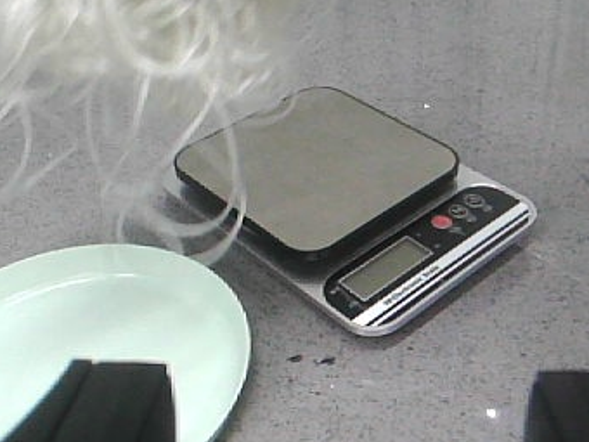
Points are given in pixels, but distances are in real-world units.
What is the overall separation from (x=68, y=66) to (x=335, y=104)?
263mm

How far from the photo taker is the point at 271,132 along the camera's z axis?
21.85 inches

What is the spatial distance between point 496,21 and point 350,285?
1.247 ft

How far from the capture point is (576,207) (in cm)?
52.5

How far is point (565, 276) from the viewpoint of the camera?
0.475 metres

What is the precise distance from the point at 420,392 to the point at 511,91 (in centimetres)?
30.8

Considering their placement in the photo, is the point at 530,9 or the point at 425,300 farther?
the point at 530,9

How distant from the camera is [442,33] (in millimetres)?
726

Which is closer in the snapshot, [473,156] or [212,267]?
[212,267]

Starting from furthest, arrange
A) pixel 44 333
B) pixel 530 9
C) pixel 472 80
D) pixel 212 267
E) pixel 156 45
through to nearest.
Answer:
1. pixel 530 9
2. pixel 472 80
3. pixel 212 267
4. pixel 44 333
5. pixel 156 45

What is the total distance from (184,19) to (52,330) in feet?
0.695

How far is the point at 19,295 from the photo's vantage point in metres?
0.493

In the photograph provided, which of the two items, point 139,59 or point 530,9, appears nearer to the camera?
point 139,59

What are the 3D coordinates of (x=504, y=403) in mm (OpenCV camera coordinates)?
(103, 89, 410)

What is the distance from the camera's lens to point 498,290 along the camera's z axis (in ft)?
1.547

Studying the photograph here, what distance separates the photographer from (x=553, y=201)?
53.0 cm

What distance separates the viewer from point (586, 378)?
4.09 inches

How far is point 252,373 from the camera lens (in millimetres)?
440

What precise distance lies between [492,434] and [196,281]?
0.592 feet

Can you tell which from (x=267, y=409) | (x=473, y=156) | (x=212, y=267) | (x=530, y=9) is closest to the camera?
(x=267, y=409)

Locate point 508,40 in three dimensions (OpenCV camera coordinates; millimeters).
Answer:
(180, -152, 705)

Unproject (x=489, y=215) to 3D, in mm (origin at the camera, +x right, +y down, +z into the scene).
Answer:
(114, -3, 491)

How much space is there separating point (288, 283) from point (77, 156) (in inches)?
9.11
